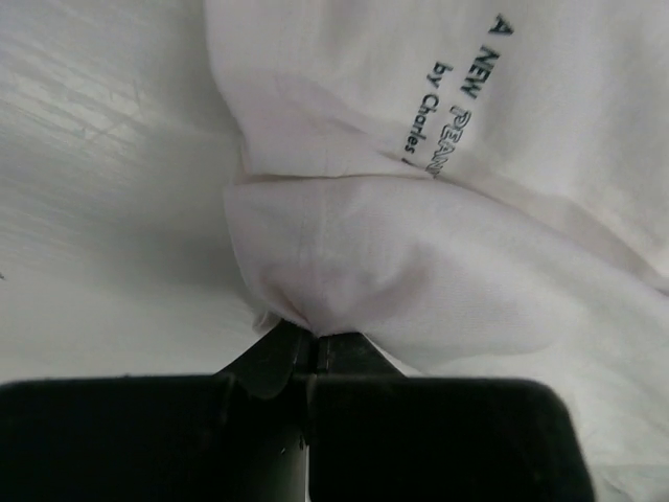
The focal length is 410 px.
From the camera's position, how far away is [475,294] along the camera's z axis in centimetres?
13.8

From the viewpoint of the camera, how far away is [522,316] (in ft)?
0.487

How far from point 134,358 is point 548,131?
0.523 ft

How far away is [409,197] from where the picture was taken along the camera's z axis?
0.122m

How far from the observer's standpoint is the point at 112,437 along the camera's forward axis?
0.102 feet

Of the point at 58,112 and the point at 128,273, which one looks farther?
the point at 128,273

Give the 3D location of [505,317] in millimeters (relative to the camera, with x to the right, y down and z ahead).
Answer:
(60, 22, 146)

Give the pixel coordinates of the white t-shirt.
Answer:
(564, 209)

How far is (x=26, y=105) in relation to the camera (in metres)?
0.102

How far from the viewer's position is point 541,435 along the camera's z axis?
0.102 ft

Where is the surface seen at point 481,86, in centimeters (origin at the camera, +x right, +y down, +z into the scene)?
(4.0, -4.7, 11.2)

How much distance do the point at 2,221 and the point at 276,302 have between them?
0.264ft

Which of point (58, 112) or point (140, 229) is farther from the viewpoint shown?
point (140, 229)

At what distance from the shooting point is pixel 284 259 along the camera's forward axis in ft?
0.405

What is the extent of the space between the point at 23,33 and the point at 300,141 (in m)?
0.069

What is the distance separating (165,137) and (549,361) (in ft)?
0.559

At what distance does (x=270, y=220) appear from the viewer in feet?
0.391
